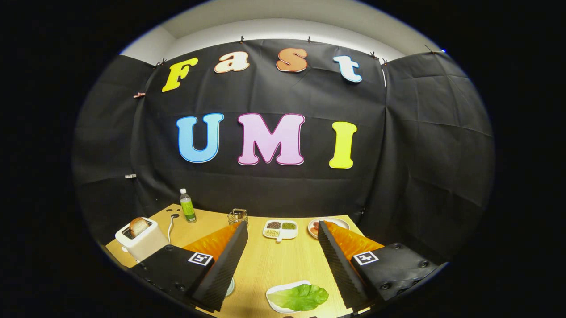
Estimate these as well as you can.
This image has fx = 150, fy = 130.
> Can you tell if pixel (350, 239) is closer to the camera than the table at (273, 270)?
yes
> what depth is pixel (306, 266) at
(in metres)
0.359 metres
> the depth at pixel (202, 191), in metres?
0.779 metres
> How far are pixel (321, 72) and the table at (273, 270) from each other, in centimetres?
113.6 centimetres
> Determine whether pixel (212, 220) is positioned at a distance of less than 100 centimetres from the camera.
yes
